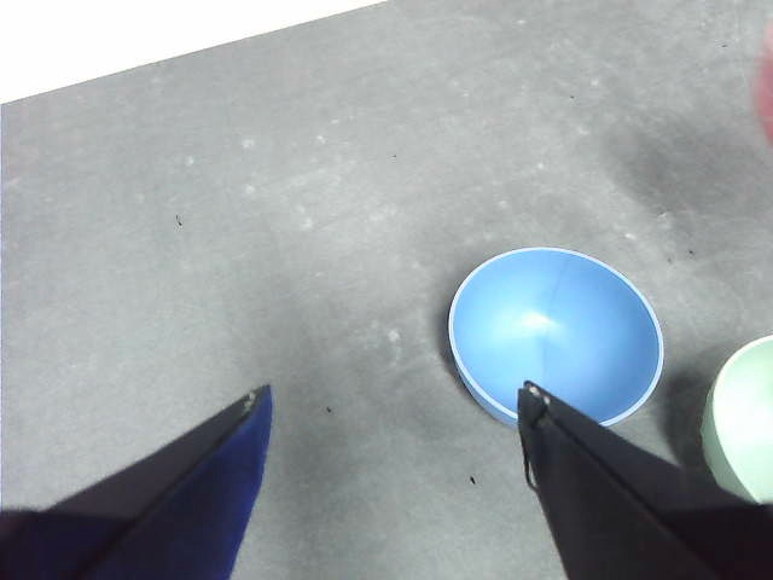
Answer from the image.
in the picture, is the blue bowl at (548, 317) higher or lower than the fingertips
The blue bowl at (548, 317) is higher in the picture.

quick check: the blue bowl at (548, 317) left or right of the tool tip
Confirmed: right.

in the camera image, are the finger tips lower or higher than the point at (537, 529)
The finger tips are higher in the camera image.

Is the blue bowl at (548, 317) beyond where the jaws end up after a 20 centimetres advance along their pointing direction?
yes

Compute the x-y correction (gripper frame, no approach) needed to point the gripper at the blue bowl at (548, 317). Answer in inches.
Move 5.1 inches to the right and 4.4 inches down.

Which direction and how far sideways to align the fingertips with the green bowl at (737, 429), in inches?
Close to 10.3 inches to the right.

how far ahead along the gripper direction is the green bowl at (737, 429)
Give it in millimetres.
243 millimetres ahead.

